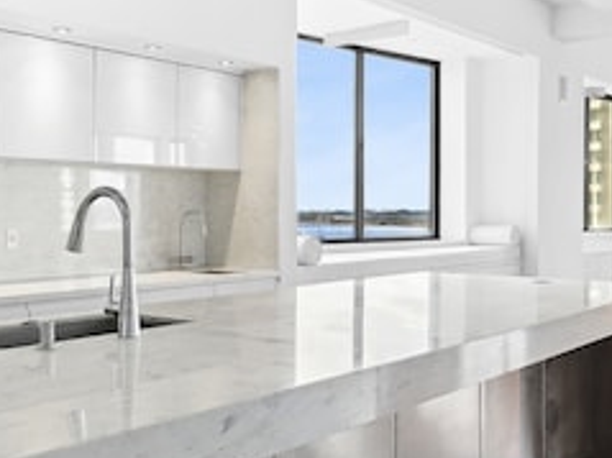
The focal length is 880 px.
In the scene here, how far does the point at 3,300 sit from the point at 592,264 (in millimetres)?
7600

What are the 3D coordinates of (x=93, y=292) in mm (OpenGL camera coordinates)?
(-938, -281, -3856)

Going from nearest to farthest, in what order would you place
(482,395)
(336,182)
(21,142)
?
1. (482,395)
2. (21,142)
3. (336,182)

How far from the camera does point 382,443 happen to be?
251 centimetres

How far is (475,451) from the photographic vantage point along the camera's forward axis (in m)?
3.02

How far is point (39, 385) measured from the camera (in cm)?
156

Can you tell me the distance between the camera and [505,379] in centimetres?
323

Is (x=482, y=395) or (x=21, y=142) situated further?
(x=21, y=142)

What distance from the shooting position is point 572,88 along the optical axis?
8.52 m

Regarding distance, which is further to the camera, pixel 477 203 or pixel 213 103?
pixel 477 203

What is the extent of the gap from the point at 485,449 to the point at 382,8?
373 cm

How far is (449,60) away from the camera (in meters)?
8.16

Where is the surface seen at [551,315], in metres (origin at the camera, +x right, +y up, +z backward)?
(0.72, -0.25, -2.62)

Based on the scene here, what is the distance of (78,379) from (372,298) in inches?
60.5

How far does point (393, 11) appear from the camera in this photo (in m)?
6.11

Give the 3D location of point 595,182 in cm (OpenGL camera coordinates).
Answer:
(354, 57, -1096)

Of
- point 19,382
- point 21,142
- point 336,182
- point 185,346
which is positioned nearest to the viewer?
point 19,382

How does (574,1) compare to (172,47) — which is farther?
(574,1)

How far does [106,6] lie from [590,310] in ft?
8.20

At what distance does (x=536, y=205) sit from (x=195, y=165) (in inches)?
163

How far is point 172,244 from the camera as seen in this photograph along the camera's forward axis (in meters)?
5.01

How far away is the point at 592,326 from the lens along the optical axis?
2.87m

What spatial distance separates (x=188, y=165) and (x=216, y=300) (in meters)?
1.96
